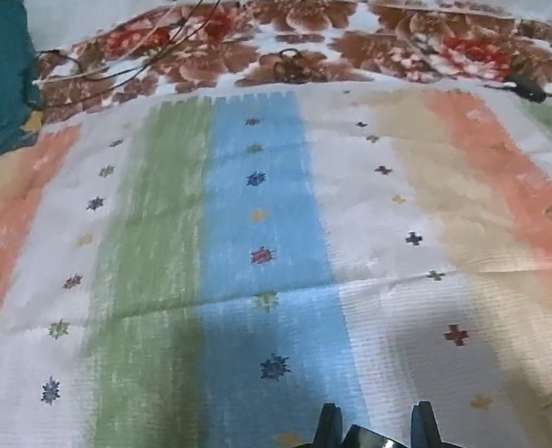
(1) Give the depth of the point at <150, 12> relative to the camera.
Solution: roughly 82.2 centimeters
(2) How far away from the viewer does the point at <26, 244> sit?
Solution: roughly 42.0 centimeters
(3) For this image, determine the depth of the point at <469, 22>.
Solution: roughly 79.4 centimeters
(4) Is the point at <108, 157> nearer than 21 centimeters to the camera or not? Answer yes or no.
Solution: no
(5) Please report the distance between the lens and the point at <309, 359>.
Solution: roughly 29.3 centimeters
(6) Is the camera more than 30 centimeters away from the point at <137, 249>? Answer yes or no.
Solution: yes
